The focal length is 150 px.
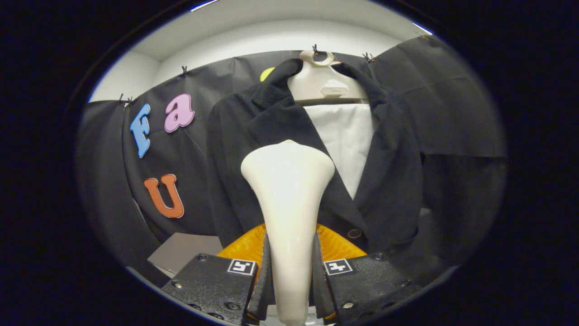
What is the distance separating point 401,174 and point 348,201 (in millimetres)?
118

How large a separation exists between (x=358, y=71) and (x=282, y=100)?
165 mm

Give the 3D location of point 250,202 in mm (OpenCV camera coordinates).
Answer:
(-51, 51, 164)

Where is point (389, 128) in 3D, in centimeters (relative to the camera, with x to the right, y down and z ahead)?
(13.6, -5.9, 16.8)

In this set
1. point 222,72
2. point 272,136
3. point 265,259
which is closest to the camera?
point 265,259

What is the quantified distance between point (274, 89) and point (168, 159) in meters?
0.71

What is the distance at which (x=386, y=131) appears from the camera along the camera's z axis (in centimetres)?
16.9

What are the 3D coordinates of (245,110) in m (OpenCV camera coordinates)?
(-0.063, -0.082, 0.171)

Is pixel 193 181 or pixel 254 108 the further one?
pixel 193 181

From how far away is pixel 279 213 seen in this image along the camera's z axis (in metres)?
0.11

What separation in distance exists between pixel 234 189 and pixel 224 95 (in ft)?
1.96

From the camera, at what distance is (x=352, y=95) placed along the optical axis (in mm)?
192

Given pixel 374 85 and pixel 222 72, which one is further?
pixel 222 72

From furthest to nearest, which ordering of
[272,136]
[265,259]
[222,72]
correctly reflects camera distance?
1. [222,72]
2. [272,136]
3. [265,259]

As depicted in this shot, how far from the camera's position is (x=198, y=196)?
0.59m

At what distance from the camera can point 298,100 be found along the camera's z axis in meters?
0.19

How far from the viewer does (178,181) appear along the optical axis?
22.05 inches

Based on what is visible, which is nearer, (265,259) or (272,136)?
(265,259)

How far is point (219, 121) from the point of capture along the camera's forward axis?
0.569 ft

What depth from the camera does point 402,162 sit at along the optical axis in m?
0.18

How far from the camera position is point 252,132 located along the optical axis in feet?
0.52

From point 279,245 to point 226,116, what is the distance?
0.596 ft

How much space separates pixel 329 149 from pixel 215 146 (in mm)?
148
